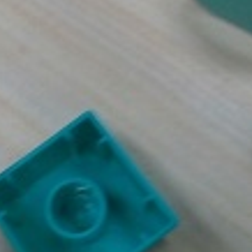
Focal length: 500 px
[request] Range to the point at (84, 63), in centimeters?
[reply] Approximately 14.3 cm.
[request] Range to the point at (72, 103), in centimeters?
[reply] Approximately 14.0 cm.
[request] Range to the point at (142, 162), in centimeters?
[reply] Approximately 13.5 cm.
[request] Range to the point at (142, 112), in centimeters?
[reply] Approximately 13.9 cm.
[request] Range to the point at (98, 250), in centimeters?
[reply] Approximately 11.5 cm.
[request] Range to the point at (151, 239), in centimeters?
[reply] Approximately 10.8 cm.
